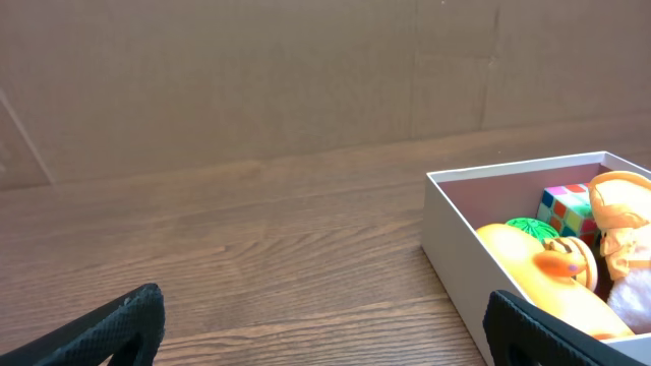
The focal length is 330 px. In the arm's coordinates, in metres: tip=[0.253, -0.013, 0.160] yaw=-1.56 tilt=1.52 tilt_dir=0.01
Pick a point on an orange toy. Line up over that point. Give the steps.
Orange toy: pixel (538, 280)
Going straight down, the gripper lands: below the image
Error right in the image ≈ 0.145 m
Error up in the image ≈ 0.105 m
Image right, in the arm's axes = (cos(yaw), sin(yaw)) = (cos(-1.56), sin(-1.56)) = (0.011, -1.000)
Image up, in the arm's axes = (-sin(yaw), cos(yaw)) = (1.000, 0.011)
Move = error right × image right + error up × image up = 0.145 × (0.011, -1.000) + 0.105 × (1.000, 0.011) = (0.107, -0.144) m
Target = tip + move = (0.253, -0.013) + (0.107, -0.144) = (0.360, -0.157) m
Distance to move = √(0.107² + (-0.144)²) = 0.179 m
Lined up before moving (within 0.02 m)? 0.179 ≥ 0.02, so no
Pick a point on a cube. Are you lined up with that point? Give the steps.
Cube: pixel (568, 207)
Going straight down, the gripper lands: below the image
Error right in the image ≈ 0.226 m
Error up in the image ≈ 0.200 m
Image right, in the arm's axes = (cos(yaw), sin(yaw)) = (cos(-1.56), sin(-1.56)) = (0.011, -1.000)
Image up, in the arm's axes = (-sin(yaw), cos(yaw)) = (1.000, 0.011)
Move = error right × image right + error up × image up = 0.226 × (0.011, -1.000) + 0.200 × (1.000, 0.011) = (0.202, -0.224) m
Target = tip + move = (0.253, -0.013) + (0.202, -0.224) = (0.455, -0.237) m
Distance to move = √(0.202² + (-0.224)²) = 0.302 m
Lined up (within 0.02 m)? 0.302 ≥ 0.02, so no
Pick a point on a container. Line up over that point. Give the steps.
Container: pixel (454, 236)
Going straight down, the gripper lands: below the image
Error right in the image ≈ 0.100 m
Error up in the image ≈ 0.154 m
Image right, in the arm's axes = (cos(yaw), sin(yaw)) = (cos(-1.56), sin(-1.56)) = (0.011, -1.000)
Image up, in the arm's axes = (-sin(yaw), cos(yaw)) = (1.000, 0.011)
Move = error right × image right + error up × image up = 0.100 × (0.011, -1.000) + 0.154 × (1.000, 0.011) = (0.155, -0.098) m
Target = tip + move = (0.253, -0.013) + (0.155, -0.098) = (0.408, -0.111) m
Distance to move = √(0.155² + (-0.098)²) = 0.183 m
Lined up before moving (within 0.02 m)? 0.183 ≥ 0.02, so no
